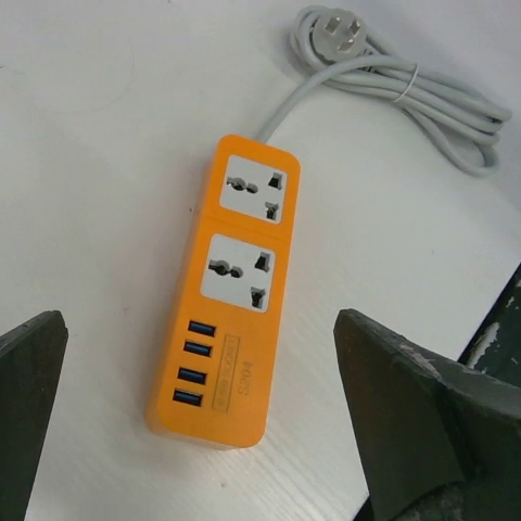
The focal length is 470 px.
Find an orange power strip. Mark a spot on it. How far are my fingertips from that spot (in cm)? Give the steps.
Where the fingertips would meet: pixel (199, 321), depth: about 14.9 cm
Orange power strip: pixel (231, 294), depth: about 22.1 cm
Forward = object depth - fingertip depth = 22.1 - 14.9 = 7.2 cm
Right of the fingertips: about 1.4 cm
Down from the fingertips: about -0.3 cm
Straight-line distance = sqrt(forward^2 + right^2 + down^2) = sqrt(7.2^2 + 1.4^2 + (-0.3)^2) = 7.3 cm
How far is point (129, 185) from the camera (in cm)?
26.3
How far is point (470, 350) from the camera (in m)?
0.285
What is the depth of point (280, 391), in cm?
24.2
